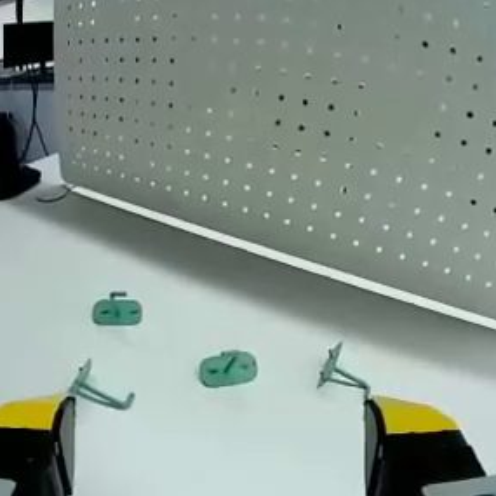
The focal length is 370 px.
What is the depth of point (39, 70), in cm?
269.0
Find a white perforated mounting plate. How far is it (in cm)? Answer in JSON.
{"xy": [387, 101], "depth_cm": 28.9}
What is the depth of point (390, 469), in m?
0.064
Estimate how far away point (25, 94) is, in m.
2.207
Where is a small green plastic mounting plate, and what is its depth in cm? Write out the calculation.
Pixel: (228, 368)
Opposite edges: (198, 374), (255, 363)
Span in pixels = √((255 − 198)² + (374 − 363)²) = 58 px
Physical span ≈ 4.4 cm
Distance from the camera = focal length × physical span / span in pixels = 370 × 4.4 / 58 = 28.1 cm
